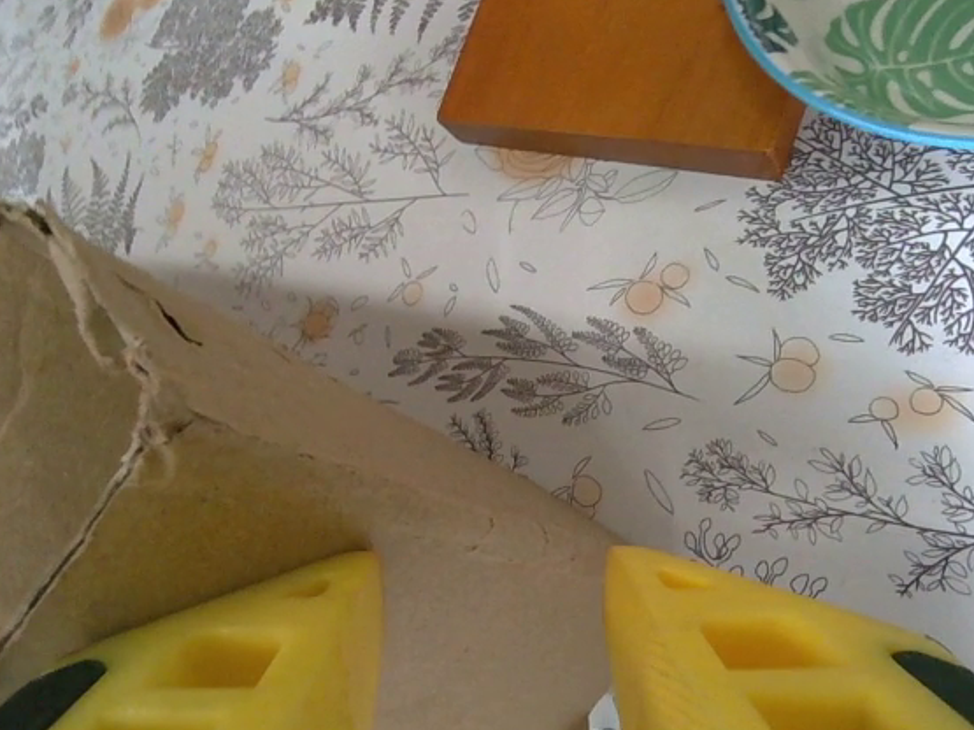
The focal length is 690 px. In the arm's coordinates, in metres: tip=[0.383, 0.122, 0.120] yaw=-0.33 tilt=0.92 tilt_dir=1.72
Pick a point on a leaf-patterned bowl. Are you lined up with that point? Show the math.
Leaf-patterned bowl: at (890, 13)
Spot straight below the gripper: (702, 571)
Error right in the image ≈ 0.070 m
Error up in the image ≈ 0.137 m
Image right, in the arm's axes = (cos(yaw), sin(yaw)) = (cos(-0.33), sin(-0.33)) = (0.946, -0.324)
Image up, in the arm's axes = (-sin(yaw), cos(yaw)) = (0.324, 0.946)
Move = error right * image right + error up * image up = 0.070 * (0.946, -0.324) + 0.137 * (0.324, 0.946) = (0.111, 0.107) m
Target = tip + move = (0.383, 0.122) + (0.111, 0.107) = (0.494, 0.229) m
Distance to move = sqrt(0.111^2 + 0.107^2) = 0.154 m
Lined up (within 0.02 m)? 0.154 >= 0.02, so no
